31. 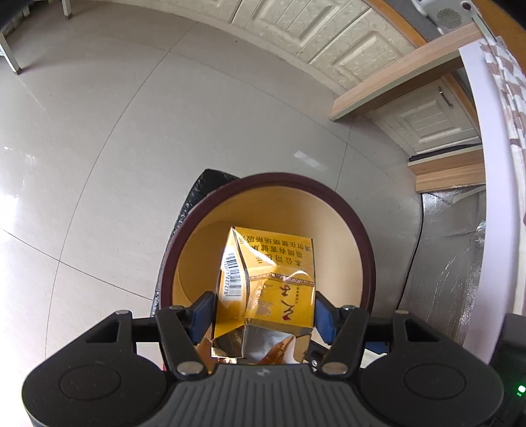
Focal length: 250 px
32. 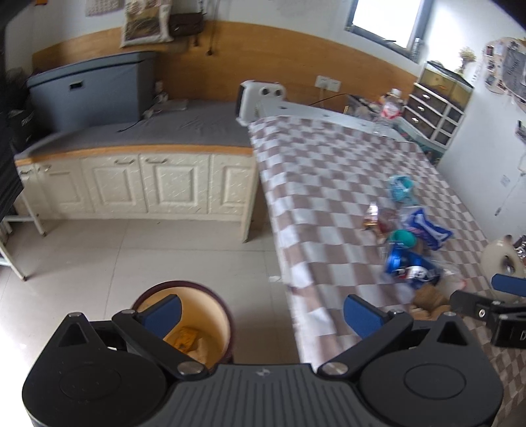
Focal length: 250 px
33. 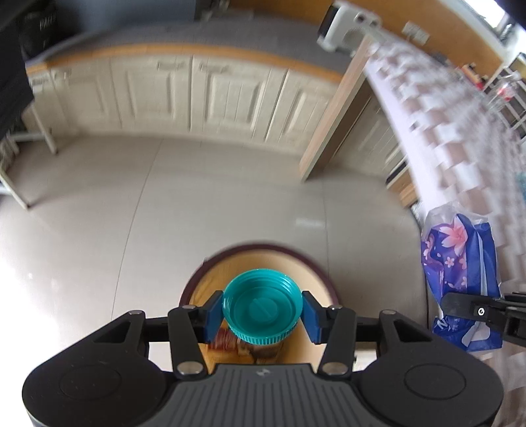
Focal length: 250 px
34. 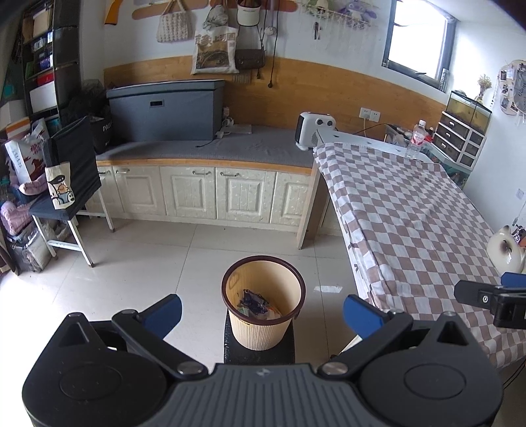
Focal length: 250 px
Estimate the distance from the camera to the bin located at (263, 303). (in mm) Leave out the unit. 840
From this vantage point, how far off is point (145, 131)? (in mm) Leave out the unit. 1330
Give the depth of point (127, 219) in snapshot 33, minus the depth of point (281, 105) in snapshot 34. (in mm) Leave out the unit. -715
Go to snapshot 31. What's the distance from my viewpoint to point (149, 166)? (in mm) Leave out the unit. 636
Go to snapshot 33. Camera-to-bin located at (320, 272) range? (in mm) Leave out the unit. 374
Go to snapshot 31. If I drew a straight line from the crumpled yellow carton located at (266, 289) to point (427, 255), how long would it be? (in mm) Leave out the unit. 1166
